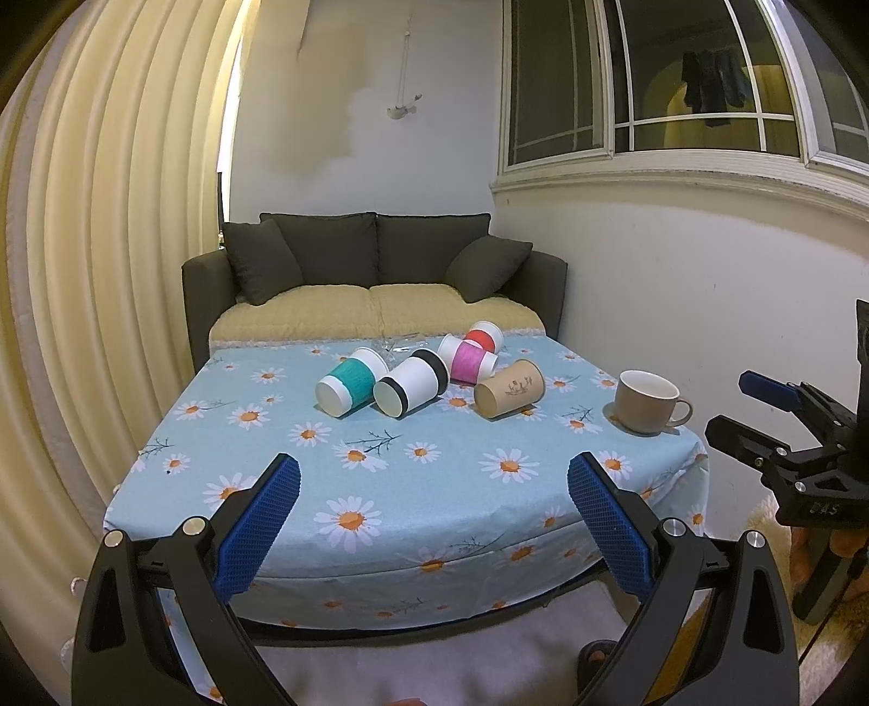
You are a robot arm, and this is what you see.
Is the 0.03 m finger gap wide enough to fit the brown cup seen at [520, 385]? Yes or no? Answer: No.
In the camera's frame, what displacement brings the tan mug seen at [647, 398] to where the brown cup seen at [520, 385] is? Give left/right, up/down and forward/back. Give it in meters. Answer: 0.172 m to the left; 0.017 m up; 0.058 m forward.
